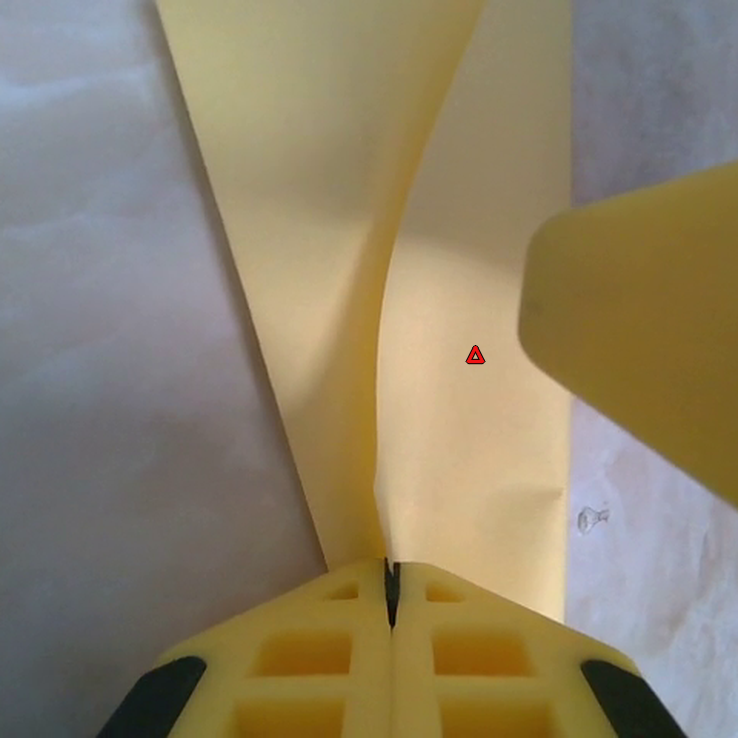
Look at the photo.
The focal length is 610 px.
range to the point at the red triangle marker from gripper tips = 4.5 cm
